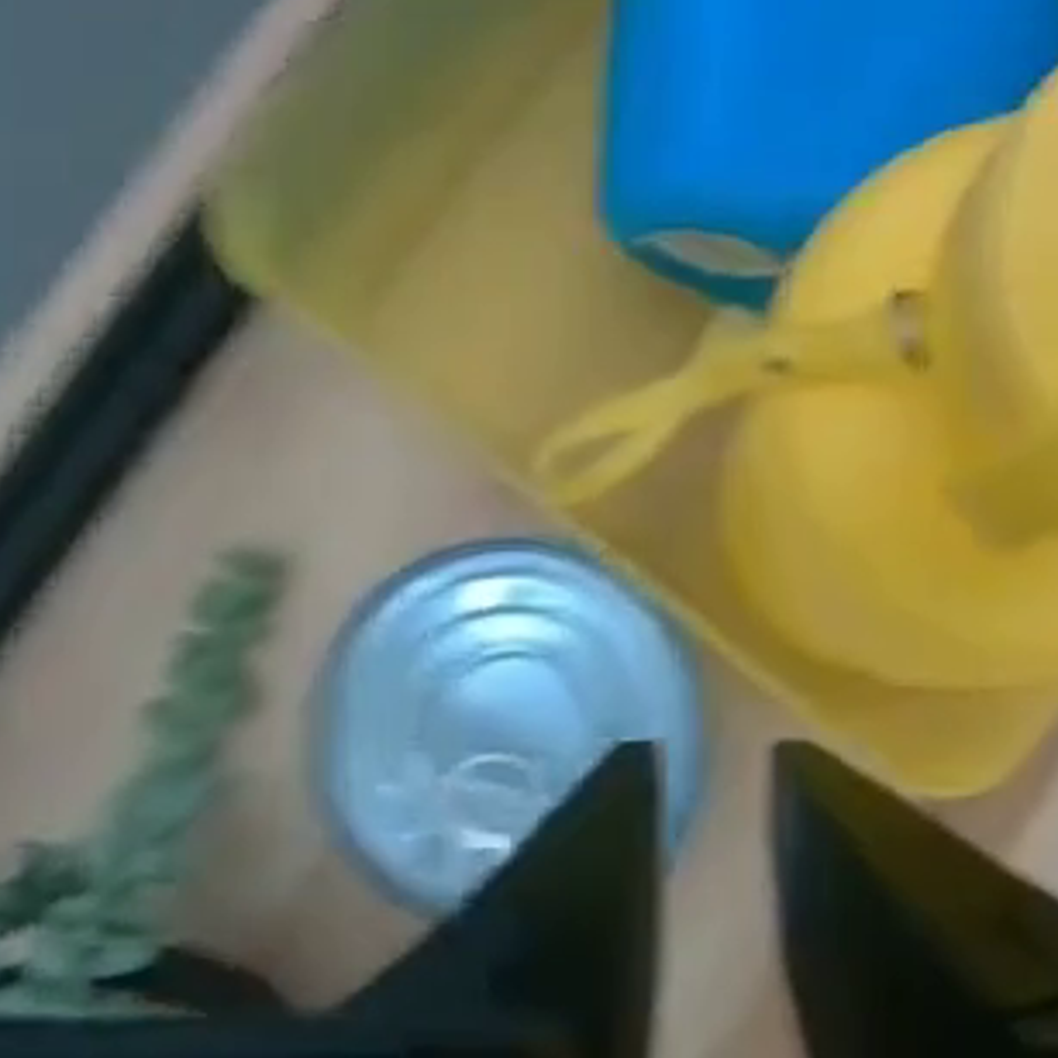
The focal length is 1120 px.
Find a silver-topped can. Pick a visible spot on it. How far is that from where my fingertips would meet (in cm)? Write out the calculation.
Where the fingertips would meet: at (731, 791), depth ≈ 11.0 cm
Silver-topped can: at (501, 715), depth ≈ 23.9 cm
Forward = object depth − fingertip depth = 23.9 − 11.0 = 12.9 cm
Right of the fingertips ≈ -3.7 cm
Down from the fingertips ≈ 0.6 cm
Total distance = √(forward² + right² + down²) = √(12.9² + (-3.7)² + 0.6²) = 13.4 cm
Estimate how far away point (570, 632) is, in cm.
23.8
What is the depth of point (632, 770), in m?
0.097
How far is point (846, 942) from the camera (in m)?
0.080
